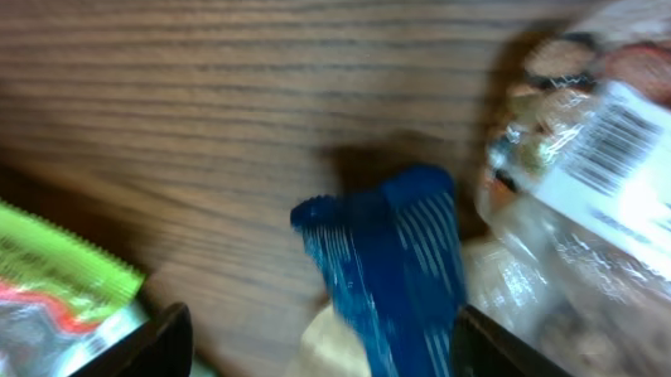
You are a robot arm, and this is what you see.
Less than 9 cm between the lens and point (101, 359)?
yes
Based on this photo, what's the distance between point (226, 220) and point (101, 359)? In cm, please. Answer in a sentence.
The segment joining point (226, 220) and point (101, 359) has a length of 12.3 cm.
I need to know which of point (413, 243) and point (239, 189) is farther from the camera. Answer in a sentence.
Of the pair point (413, 243) and point (239, 189), the one farther out is point (239, 189).
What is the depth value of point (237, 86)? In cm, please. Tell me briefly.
The camera's distance to point (237, 86) comes out to 16.4 cm.
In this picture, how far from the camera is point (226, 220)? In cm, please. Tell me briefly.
The distance between the lens and point (226, 220) is 18.7 cm.
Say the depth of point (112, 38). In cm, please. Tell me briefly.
The z-distance from the camera to point (112, 38) is 16.5 cm.
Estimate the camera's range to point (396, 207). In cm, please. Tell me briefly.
Along the camera's viewing axis, point (396, 207) is 14.4 cm out.
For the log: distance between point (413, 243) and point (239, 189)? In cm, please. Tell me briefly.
As the crow flies, point (413, 243) to point (239, 189) is 8.3 cm.
